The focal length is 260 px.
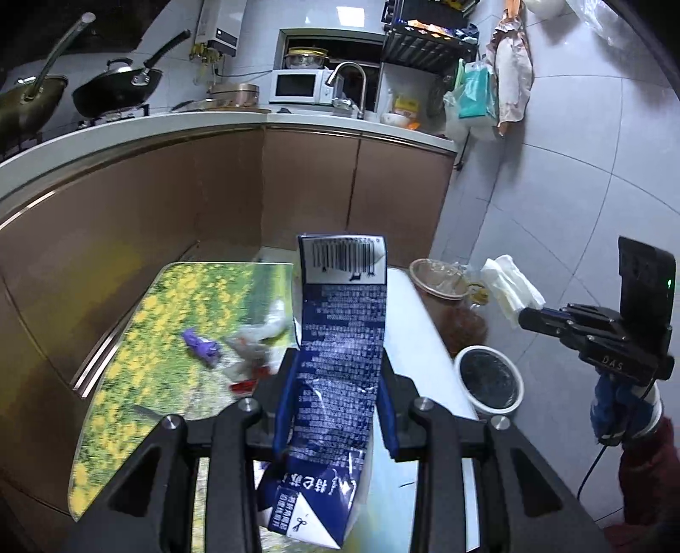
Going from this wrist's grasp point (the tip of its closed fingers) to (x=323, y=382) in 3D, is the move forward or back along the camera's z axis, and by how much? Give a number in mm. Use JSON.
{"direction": "back", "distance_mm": 29}

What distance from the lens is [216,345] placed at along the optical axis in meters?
0.351

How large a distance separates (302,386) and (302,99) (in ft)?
5.787

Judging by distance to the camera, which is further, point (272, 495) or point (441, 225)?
point (441, 225)

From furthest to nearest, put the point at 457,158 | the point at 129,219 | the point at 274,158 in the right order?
the point at 274,158, the point at 457,158, the point at 129,219

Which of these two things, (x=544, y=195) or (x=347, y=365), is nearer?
(x=347, y=365)

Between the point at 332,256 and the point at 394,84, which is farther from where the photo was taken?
the point at 394,84

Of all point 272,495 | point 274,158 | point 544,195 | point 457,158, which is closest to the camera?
point 272,495

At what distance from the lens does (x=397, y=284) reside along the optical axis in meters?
0.580

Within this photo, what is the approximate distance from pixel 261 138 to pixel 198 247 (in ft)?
2.119

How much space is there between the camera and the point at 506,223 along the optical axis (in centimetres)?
83.8

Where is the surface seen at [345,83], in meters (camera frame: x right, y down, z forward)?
(0.066, -1.405, 1.411)

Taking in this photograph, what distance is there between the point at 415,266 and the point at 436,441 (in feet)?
3.448

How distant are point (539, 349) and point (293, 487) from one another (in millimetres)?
803

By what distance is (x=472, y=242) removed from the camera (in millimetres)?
1095

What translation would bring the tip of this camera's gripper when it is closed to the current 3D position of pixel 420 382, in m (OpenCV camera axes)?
(0.130, 0.114, 0.240)

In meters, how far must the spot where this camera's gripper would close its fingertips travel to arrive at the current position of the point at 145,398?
0.334

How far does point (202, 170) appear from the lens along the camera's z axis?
64.6 cm

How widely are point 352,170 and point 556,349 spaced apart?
108.2 cm

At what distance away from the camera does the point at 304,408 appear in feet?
0.322

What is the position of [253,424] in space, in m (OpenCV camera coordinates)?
(-0.026, 0.044, 0.072)

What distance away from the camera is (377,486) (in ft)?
0.775

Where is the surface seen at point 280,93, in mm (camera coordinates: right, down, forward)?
(-362, -1254, 1332)

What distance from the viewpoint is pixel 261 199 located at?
1236 mm

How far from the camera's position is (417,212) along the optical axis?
3.997 feet

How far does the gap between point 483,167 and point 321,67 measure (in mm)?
1235

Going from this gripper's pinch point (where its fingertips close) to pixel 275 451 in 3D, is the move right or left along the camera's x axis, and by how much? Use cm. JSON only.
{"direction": "left", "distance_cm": 1.8}
